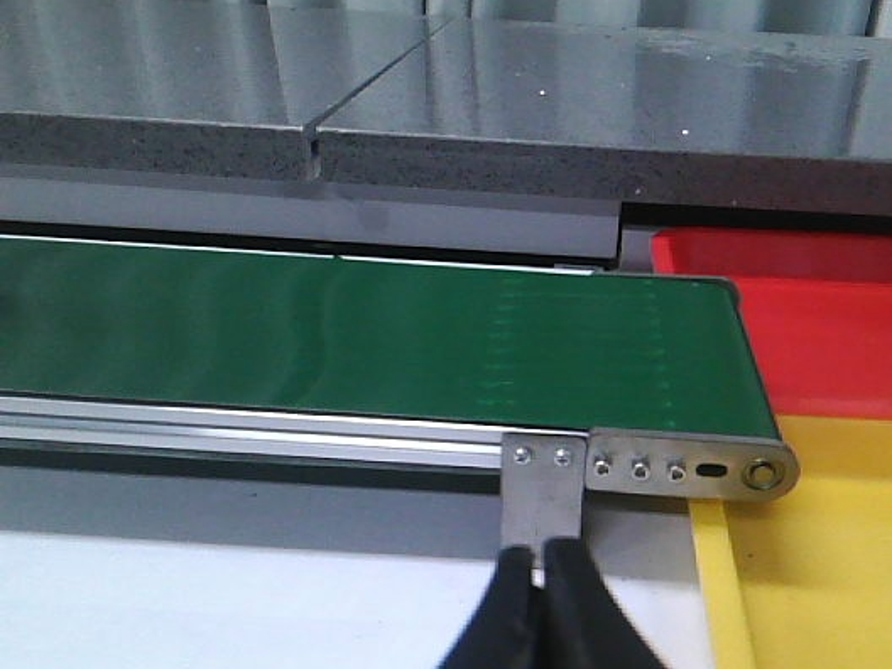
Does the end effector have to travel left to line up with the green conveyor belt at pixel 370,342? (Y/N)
Y.
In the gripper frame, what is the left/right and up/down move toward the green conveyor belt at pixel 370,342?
Left by 3.1in, then down by 1.8in.
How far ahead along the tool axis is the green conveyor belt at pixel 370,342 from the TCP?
10.3in.
